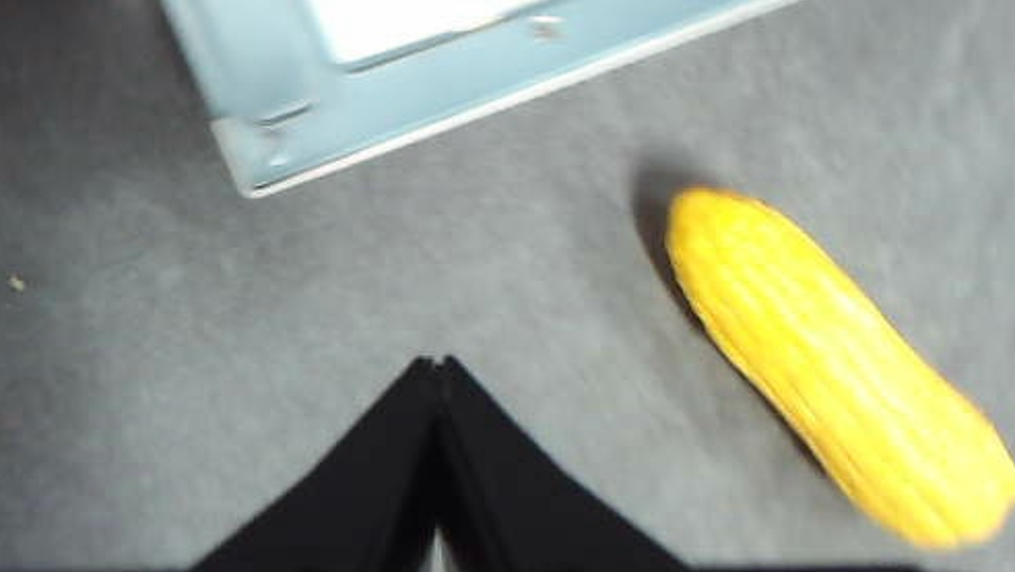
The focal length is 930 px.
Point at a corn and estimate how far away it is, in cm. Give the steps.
Position in the image: (840, 366)
Edge pixels: (670, 203), (992, 535)
Apparent span = √((992 − 670)² + (535 − 203)²) = 463 px
Real span ≈ 13.4 cm
Depth = focal length × real span / apparent span = 930 × 13.4 / 463 = 26.9 cm
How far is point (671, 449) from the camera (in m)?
0.28
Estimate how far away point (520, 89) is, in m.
0.22
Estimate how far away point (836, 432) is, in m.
0.27
